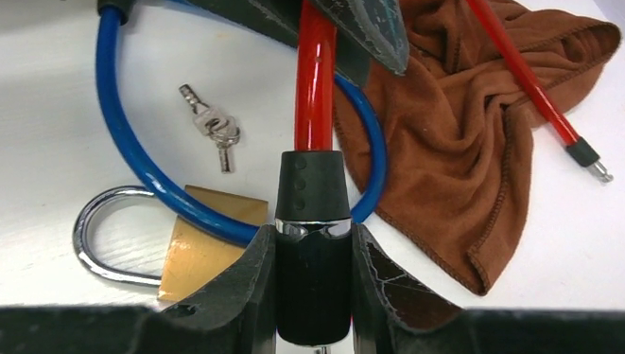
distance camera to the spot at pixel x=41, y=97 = 9.8 inches
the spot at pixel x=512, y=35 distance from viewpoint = 15.1 inches
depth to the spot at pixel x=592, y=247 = 13.3 inches
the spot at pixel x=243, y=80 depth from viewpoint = 11.8 inches
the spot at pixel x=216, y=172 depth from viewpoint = 10.3 inches
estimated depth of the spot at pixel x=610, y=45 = 15.1 inches
